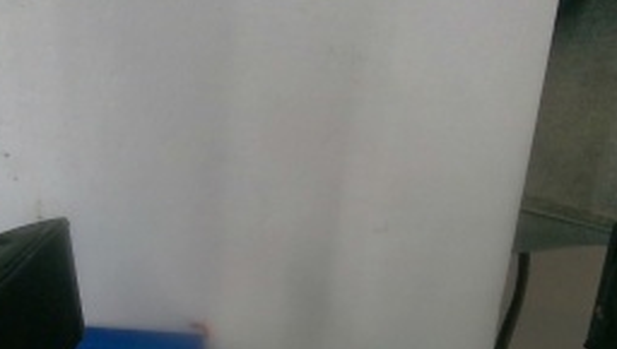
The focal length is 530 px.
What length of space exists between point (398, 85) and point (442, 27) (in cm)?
2.8

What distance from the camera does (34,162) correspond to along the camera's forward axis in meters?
0.231

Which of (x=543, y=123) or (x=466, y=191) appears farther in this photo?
(x=543, y=123)

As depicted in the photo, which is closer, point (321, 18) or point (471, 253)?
point (321, 18)

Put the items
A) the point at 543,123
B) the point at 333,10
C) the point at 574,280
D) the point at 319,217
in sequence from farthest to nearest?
the point at 574,280 → the point at 543,123 → the point at 319,217 → the point at 333,10

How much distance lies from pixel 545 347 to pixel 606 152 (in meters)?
0.801

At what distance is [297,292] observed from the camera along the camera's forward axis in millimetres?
246

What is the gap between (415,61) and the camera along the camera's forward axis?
22.1 centimetres

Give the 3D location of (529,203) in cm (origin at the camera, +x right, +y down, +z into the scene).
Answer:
(14.2, 1.9, 34.4)

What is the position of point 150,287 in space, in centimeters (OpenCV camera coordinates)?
(-7.6, 5.5, 24.6)

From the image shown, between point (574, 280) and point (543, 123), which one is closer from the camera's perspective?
point (543, 123)

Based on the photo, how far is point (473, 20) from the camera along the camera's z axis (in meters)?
0.217

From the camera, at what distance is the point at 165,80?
0.223 m

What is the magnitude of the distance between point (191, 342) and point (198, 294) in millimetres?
23

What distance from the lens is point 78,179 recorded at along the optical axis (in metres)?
0.233

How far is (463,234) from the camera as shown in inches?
9.40

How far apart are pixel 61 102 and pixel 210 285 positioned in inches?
4.16

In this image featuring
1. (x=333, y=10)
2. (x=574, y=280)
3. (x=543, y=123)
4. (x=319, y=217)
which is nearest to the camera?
(x=333, y=10)

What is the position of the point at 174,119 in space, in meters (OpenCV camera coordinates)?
(-0.058, -0.024, 0.226)

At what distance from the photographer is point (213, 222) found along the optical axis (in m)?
0.237

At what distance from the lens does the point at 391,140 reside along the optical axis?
0.229m

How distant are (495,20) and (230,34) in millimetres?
106

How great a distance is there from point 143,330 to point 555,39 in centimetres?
30.6
